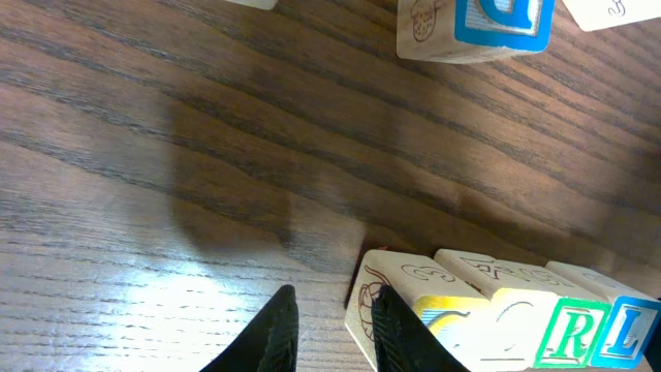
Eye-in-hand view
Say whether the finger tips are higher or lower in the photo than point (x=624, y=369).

Higher.

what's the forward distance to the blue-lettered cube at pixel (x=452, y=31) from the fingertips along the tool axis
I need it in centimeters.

1.8 centimeters.

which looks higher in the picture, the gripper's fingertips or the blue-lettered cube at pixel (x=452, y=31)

The blue-lettered cube at pixel (x=452, y=31).

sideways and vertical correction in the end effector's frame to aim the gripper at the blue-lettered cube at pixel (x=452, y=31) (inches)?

1.2 inches to the right and 2.8 inches up.

